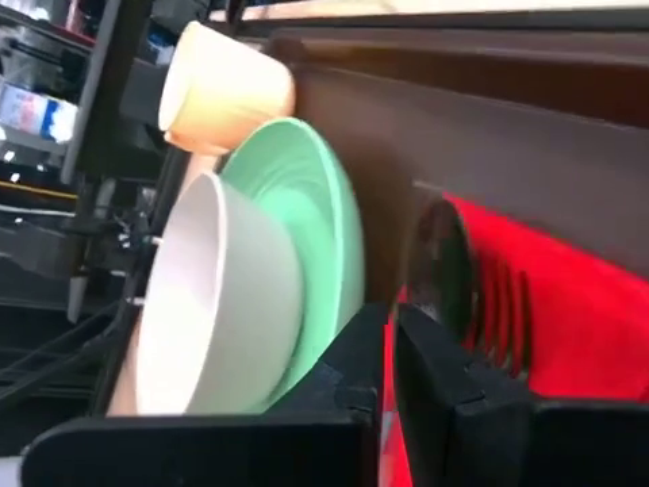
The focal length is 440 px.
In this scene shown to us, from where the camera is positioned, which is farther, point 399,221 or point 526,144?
point 399,221

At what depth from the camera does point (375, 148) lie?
26.6 cm

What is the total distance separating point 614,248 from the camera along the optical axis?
0.447 ft

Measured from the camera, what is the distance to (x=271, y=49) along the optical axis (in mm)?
422

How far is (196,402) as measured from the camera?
0.218 meters

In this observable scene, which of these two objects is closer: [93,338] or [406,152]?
[406,152]

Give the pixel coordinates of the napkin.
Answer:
(578, 311)

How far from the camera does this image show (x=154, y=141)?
41.36 inches

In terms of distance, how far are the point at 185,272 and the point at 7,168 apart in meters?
3.673

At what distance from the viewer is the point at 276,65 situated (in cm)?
35.5

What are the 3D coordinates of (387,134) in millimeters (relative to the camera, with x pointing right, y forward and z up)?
(38, 259, 64)

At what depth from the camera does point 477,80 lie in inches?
7.76

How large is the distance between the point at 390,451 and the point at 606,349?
0.105m

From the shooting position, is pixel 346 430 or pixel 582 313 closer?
pixel 346 430

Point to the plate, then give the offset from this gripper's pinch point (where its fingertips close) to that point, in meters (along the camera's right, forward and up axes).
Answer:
(322,232), offset (-0.016, 0.172, 0.027)

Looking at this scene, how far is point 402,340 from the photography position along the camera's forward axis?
0.275ft

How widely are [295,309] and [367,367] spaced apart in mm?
187

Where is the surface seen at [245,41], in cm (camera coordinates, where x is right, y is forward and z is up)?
(-9.0, 50.7, 23.2)

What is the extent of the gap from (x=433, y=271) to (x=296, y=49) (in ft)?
0.920
